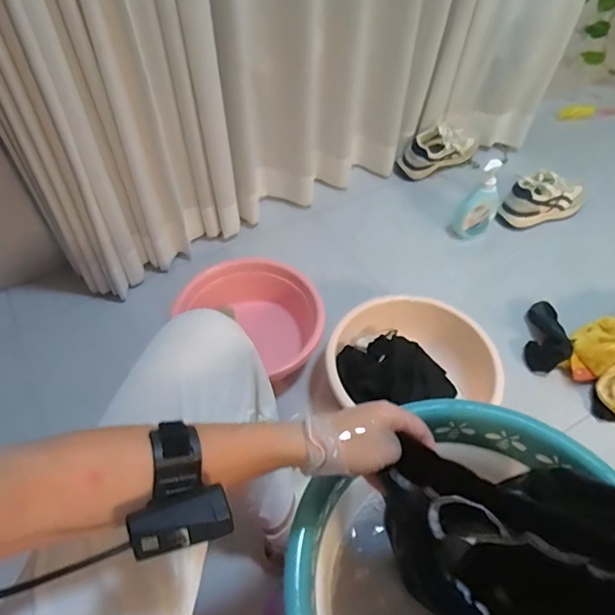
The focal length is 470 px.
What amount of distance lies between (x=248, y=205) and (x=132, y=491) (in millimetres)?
1006

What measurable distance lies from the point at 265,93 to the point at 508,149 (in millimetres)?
838

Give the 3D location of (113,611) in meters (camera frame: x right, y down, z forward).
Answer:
(-0.166, 0.260, 0.387)

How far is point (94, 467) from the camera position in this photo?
0.325 m

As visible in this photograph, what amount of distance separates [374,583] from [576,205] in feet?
3.923

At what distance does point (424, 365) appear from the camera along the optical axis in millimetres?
913

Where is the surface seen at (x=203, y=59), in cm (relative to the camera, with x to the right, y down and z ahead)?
(-22.8, -53.9, 104.5)

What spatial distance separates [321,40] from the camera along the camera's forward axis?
3.732 feet

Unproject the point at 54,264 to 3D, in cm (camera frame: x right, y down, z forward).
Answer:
(-61.3, -10.4, 112.8)

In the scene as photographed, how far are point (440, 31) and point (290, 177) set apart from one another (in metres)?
0.526

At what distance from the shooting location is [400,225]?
1.398 m

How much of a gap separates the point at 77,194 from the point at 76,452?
0.824 m

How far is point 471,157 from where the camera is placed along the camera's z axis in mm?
1490

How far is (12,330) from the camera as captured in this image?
1.067m

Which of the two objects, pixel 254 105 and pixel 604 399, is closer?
pixel 604 399

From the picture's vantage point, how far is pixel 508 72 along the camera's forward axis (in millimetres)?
1397

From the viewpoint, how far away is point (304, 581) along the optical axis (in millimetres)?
426

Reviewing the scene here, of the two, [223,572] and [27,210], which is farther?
[27,210]

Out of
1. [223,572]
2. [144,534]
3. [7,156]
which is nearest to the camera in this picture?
[144,534]

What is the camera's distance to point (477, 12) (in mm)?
1267

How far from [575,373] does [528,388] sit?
10.2cm

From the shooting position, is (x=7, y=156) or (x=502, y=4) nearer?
(x=7, y=156)

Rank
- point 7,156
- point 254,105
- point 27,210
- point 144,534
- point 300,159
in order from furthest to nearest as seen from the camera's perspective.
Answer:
point 300,159
point 254,105
point 27,210
point 7,156
point 144,534
